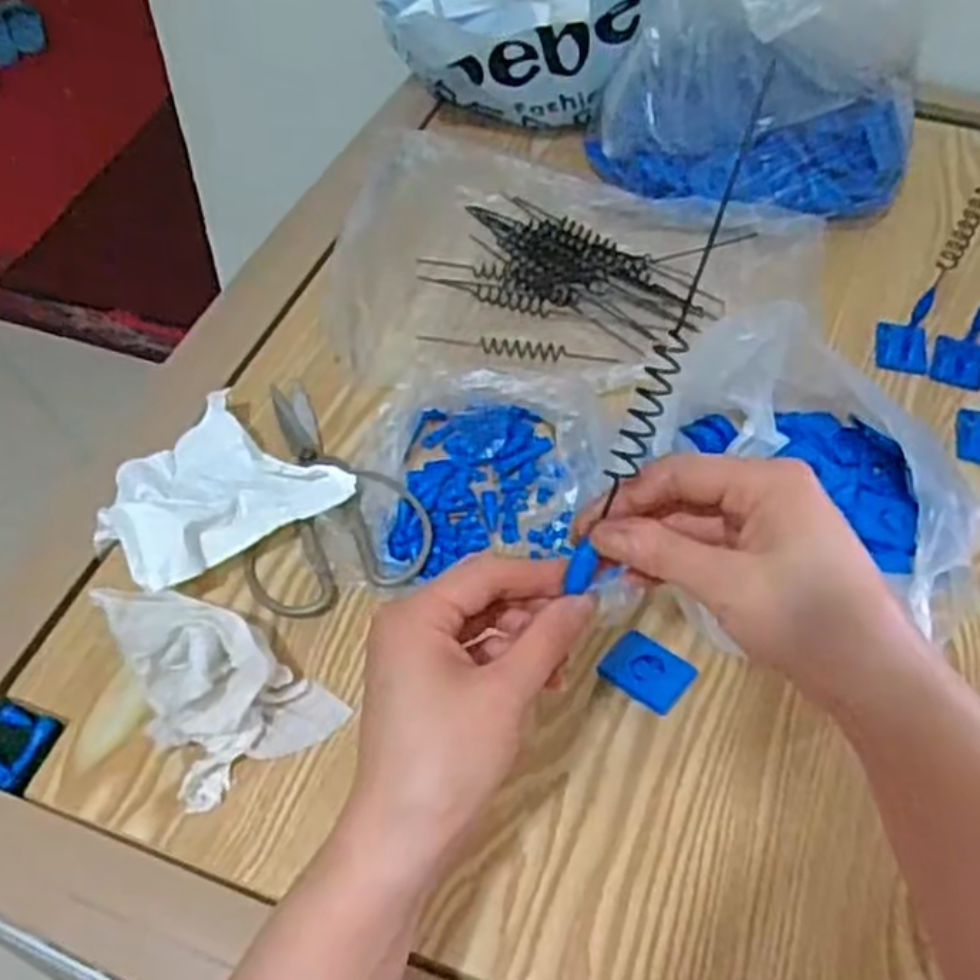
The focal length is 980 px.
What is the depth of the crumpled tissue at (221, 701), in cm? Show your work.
Edges: (97, 589), (203, 812)
Physical size ≈ 12.7 cm
Size in the image = sqrt((203 - 97)^2 + (812 - 589)^2) = 247 px
Depth = focal length * physical size / size in the image = 980 * 12.7 / 247 = 50.4 cm
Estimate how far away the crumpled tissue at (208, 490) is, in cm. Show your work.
Edges: (135, 583), (351, 474)
Physical size ≈ 14.2 cm
Size in the image = sqrt((351 - 135)^2 + (583 - 474)^2) = 242 px
Depth = focal length * physical size / size in the image = 980 * 14.2 / 242 = 57.5 cm
